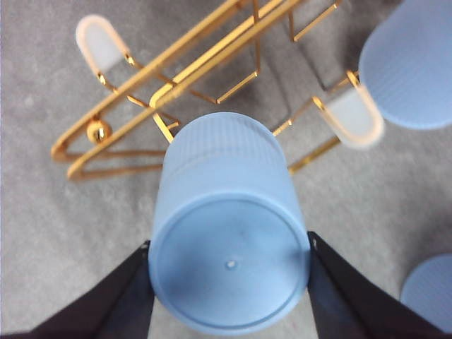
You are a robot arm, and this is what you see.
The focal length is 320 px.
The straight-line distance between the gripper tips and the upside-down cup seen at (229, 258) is 1.5 cm.
